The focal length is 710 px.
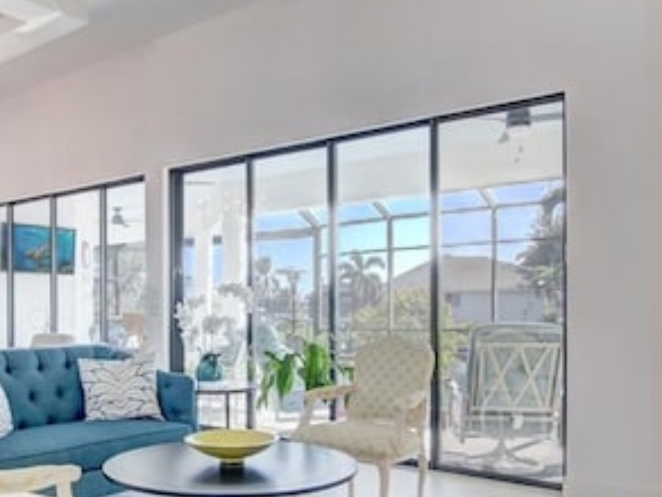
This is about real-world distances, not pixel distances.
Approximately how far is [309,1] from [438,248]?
6.81ft

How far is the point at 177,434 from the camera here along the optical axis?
4164 mm

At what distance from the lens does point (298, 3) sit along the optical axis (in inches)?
217

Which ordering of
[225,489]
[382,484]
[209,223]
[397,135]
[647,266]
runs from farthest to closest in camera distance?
1. [209,223]
2. [397,135]
3. [647,266]
4. [382,484]
5. [225,489]

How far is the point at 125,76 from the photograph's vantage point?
667 centimetres

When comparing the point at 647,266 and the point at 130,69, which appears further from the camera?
the point at 130,69

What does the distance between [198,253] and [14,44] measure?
2397 mm

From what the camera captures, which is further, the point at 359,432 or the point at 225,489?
the point at 359,432

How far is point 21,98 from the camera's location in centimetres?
771

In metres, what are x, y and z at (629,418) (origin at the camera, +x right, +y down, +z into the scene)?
(1.64, 0.96, 4.11)

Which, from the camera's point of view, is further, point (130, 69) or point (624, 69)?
point (130, 69)

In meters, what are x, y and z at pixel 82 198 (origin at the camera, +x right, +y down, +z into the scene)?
(-2.63, -0.52, 7.35)

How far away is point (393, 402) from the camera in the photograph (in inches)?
167

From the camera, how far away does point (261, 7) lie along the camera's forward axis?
5.73 metres

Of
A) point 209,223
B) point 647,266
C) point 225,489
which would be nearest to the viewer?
point 225,489

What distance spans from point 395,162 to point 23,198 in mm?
4571

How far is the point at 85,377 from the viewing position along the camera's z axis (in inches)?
166

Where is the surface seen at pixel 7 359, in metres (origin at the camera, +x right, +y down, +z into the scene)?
(-1.93, 0.66, 4.03)

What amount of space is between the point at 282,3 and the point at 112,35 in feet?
5.45

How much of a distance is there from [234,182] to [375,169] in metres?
1.35

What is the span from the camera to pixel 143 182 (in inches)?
258

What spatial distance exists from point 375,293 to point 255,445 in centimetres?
254

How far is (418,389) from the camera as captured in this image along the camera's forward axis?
4144 millimetres
